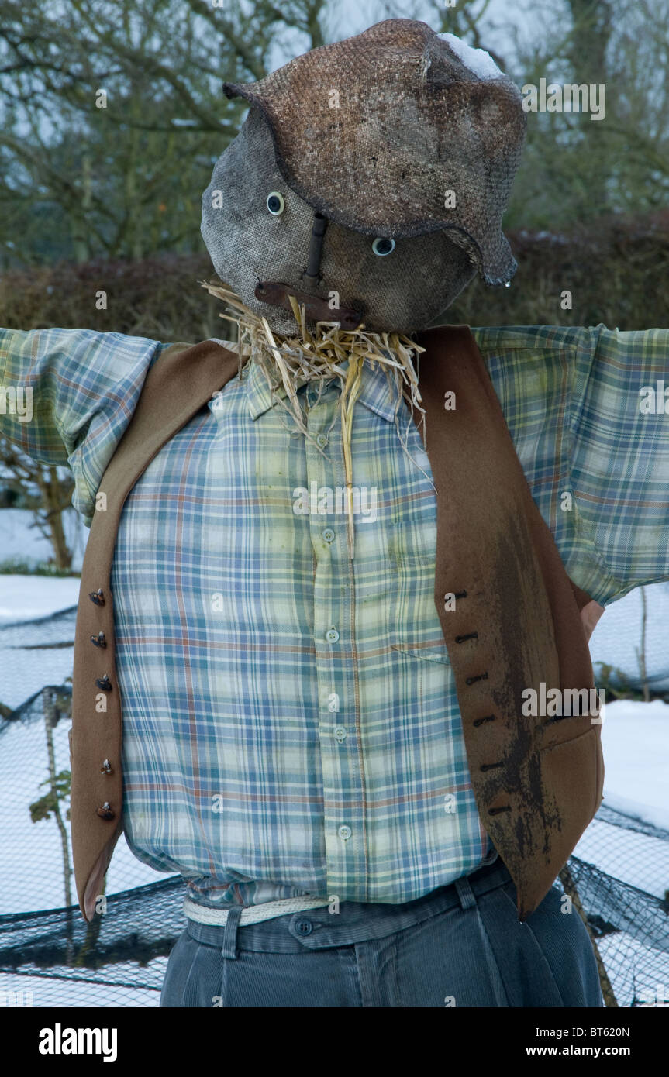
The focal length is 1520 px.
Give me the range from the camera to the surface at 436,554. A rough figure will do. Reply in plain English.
I'd say 143 cm.

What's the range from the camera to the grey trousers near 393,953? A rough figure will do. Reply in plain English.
Approximately 143 cm.

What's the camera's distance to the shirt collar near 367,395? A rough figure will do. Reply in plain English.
Close to 147 cm.

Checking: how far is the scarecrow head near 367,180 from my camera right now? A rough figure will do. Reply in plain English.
The depth is 138 cm.

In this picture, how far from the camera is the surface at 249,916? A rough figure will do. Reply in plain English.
It's about 145 cm away.

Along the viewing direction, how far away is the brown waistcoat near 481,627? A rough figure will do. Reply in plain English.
Roughly 143 cm.

